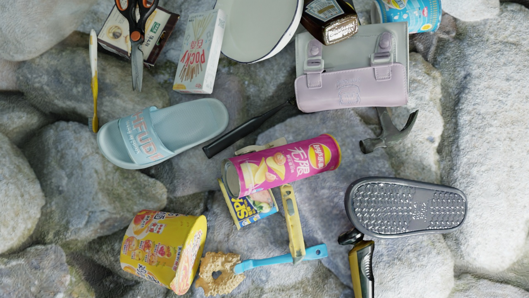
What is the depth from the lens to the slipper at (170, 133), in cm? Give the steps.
Edges: (102, 154), (226, 108)
Physical size across the view ≈ 24.4 cm
Apparent size = sqrt((226 - 102)^2 + (154 - 108)^2) = 132 px
Focal length ≈ 380 px
Distance from the camera = focal length * physical size / apparent size = 380 * 24.4 / 132 = 70.2 cm
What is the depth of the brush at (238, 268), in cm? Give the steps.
Edges: (200, 265), (327, 256)
Physical size across the view ≈ 23.7 cm
Apparent size = sqrt((327 - 200)^2 + (265 - 256)^2) = 127 px
Distance from the camera = focal length * physical size / apparent size = 380 * 23.7 / 127 = 70.9 cm
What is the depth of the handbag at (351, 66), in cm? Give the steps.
Edges: (295, 65), (409, 65)
Physical size across the view ≈ 20.7 cm
Apparent size = 409 - 295 = 114 px
Distance from the camera = focal length * physical size / apparent size = 380 * 20.7 / 114 = 69.0 cm
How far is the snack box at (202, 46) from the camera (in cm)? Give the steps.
Edges: (209, 10), (191, 93)
Physical size across the view ≈ 16.1 cm
Apparent size = sqrt((209 - 191)^2 + (93 - 10)^2) = 85 px
Distance from the camera = focal length * physical size / apparent size = 380 * 16.1 / 85 = 72.0 cm
